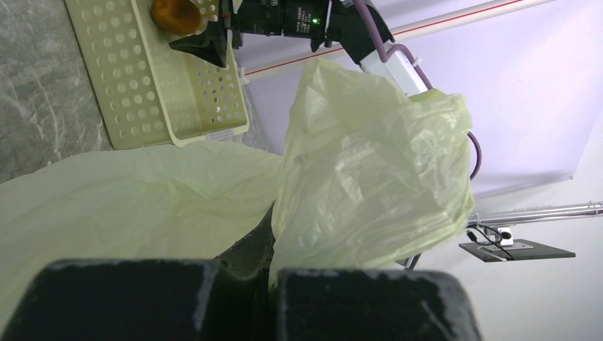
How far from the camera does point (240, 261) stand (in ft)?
0.254

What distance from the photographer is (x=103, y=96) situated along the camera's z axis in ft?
1.037

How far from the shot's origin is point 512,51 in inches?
26.56

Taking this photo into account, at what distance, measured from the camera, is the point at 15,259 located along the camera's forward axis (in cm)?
21.3

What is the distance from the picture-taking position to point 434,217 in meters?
0.082

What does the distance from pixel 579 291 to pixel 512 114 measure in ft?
2.841

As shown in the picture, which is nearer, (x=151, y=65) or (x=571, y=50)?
(x=151, y=65)

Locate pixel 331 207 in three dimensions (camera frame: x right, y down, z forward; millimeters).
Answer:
(8, 9, 81)

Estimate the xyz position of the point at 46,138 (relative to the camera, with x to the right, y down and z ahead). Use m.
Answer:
(-0.224, -0.030, 0.268)

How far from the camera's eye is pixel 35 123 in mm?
260

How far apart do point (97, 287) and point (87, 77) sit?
0.365m

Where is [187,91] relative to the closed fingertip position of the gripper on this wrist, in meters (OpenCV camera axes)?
(-0.174, -0.145, 0.336)

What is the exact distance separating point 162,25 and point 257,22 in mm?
143

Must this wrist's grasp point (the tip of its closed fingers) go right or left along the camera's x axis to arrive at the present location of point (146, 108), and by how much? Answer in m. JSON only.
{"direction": "left", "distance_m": 0.148}

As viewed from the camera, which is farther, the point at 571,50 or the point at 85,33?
the point at 571,50

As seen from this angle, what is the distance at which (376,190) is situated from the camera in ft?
0.272

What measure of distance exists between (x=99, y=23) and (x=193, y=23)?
166 mm

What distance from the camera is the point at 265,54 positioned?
74.7 cm

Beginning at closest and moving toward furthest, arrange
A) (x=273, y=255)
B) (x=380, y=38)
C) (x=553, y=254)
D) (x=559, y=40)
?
(x=273, y=255) < (x=380, y=38) < (x=559, y=40) < (x=553, y=254)

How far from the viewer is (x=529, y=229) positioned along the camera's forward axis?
3.093 ft

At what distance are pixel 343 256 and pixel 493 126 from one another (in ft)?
2.835

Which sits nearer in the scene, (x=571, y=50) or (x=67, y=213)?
(x=67, y=213)

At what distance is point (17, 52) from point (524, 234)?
1.209m

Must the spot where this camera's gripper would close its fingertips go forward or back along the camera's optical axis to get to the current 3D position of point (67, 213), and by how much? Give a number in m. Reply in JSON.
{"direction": "forward", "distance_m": 0.076}

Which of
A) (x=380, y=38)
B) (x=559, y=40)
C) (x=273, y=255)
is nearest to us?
(x=273, y=255)

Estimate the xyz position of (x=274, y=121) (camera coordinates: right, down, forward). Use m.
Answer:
(-0.071, -0.141, 0.844)

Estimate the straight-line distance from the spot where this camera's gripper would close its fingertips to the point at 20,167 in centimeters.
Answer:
24.0
